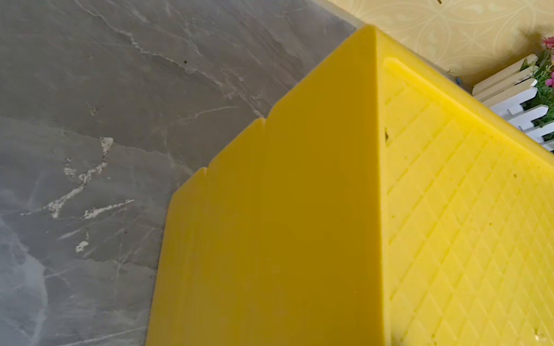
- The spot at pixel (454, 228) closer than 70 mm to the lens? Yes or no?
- No.
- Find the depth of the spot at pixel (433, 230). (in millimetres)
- 102 mm.
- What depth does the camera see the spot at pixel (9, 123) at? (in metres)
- 0.266 m.
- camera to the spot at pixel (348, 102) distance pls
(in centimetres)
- 10.7 cm.
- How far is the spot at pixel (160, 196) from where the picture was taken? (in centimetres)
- 29.3 cm.
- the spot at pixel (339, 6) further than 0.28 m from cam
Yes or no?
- Yes.
